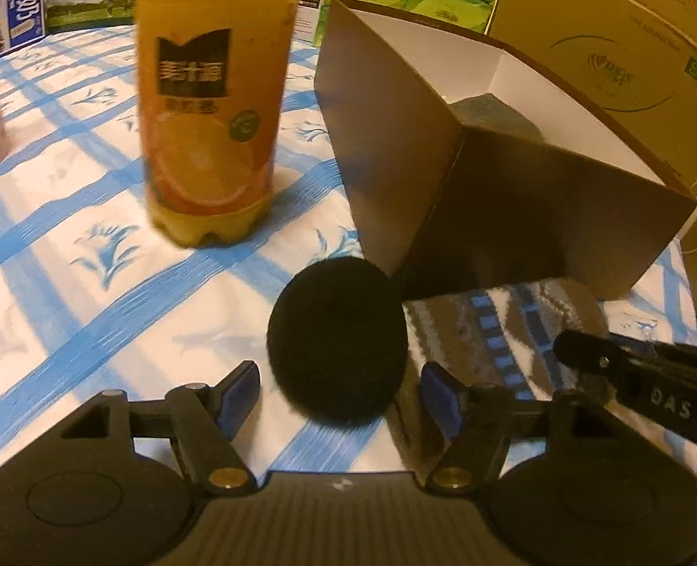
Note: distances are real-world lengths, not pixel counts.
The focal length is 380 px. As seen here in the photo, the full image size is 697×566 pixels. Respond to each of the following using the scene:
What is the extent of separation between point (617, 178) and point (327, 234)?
0.182 m

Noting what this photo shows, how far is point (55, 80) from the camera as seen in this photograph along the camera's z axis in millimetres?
342

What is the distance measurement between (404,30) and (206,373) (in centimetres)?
42.6

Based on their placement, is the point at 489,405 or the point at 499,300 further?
the point at 499,300

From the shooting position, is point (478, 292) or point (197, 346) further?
point (478, 292)

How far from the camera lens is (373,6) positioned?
351 mm

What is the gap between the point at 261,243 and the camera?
23.3 centimetres

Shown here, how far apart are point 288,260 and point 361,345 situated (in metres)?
0.099

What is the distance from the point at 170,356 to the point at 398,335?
0.357ft

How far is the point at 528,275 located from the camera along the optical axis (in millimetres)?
213

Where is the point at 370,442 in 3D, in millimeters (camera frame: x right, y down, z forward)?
(10, 73, 164)

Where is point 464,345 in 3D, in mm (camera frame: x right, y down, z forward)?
(59, 32, 187)

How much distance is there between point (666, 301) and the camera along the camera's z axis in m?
0.297

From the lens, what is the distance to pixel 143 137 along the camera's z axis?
0.583 feet

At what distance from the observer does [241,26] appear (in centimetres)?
13.5

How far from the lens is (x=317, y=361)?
0.142 meters

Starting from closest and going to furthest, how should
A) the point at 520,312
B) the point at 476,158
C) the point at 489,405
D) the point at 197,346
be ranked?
the point at 489,405
the point at 476,158
the point at 197,346
the point at 520,312

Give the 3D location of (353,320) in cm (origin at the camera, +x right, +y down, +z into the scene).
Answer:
(0.2, 1.5, 15.0)

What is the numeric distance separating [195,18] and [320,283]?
13.0 cm

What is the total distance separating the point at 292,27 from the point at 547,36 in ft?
1.543

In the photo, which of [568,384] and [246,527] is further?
[568,384]

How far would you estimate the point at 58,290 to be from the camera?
17.2cm

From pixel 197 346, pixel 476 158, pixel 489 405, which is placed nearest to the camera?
pixel 489 405
